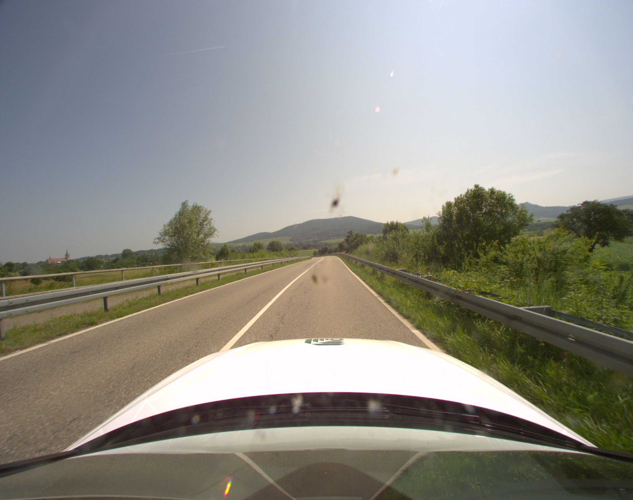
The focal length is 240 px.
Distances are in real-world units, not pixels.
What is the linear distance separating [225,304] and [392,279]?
20.4 feet

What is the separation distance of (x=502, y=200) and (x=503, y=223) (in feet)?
3.95

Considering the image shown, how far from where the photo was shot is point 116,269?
10831 mm

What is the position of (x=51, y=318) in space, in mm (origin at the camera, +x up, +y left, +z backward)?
(-1673, 6557, -5773)

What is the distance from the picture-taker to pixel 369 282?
30.9 ft

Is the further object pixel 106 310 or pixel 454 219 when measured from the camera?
pixel 454 219

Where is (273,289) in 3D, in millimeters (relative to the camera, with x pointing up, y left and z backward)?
(-1510, 1776, -8908)

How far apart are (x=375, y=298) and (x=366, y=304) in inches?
28.1

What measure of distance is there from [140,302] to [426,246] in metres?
13.7

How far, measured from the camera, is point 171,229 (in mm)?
26448

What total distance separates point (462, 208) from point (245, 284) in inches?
429

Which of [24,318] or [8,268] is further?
[8,268]

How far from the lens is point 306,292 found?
7.98 meters

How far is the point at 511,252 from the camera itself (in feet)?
28.6

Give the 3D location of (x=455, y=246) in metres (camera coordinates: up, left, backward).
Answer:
(0.12, -7.09, -12.45)

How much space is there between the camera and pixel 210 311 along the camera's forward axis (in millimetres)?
5703

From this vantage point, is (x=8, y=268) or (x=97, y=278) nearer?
(x=97, y=278)

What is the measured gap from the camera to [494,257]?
34.8 feet

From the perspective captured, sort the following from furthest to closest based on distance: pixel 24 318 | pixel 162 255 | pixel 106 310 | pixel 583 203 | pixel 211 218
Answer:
pixel 583 203 > pixel 211 218 > pixel 162 255 > pixel 24 318 > pixel 106 310

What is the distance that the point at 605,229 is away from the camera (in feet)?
165

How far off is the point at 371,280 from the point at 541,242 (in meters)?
5.98

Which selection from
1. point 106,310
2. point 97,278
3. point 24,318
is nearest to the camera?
point 106,310

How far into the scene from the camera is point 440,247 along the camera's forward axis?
14685 millimetres
